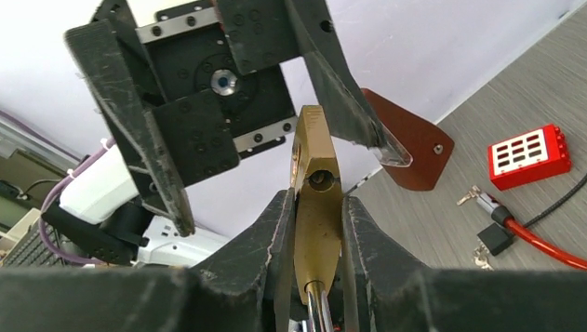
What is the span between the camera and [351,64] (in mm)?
756

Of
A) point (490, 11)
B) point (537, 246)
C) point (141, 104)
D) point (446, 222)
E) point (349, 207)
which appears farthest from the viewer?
point (490, 11)

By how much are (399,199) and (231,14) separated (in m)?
0.56

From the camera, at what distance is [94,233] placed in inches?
20.17

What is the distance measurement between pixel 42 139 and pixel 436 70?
0.77 m

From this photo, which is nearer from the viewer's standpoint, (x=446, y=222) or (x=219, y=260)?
(x=219, y=260)

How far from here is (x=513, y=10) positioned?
0.71 m

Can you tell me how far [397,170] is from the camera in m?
0.68

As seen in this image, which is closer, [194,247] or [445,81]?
[194,247]

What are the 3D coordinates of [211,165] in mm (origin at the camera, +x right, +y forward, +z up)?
(-48, 246, 1)

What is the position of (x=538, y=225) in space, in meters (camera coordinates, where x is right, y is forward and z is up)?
(0.316, 0.494, -0.077)

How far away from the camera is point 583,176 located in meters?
0.48

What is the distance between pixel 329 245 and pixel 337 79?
0.300 ft

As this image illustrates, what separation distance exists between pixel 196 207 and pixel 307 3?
2.511 ft

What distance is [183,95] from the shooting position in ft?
0.81

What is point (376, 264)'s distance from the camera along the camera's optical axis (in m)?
0.08

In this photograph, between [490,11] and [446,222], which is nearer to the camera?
[446,222]

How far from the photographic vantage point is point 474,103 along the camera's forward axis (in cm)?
70.6

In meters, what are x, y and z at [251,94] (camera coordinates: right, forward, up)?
(-0.026, 0.257, 0.045)

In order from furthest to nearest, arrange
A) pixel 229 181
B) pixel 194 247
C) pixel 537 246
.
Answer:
pixel 229 181 > pixel 194 247 > pixel 537 246

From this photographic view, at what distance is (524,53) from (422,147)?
0.26m

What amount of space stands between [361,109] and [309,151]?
6.4cm

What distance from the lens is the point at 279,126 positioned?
0.26 metres
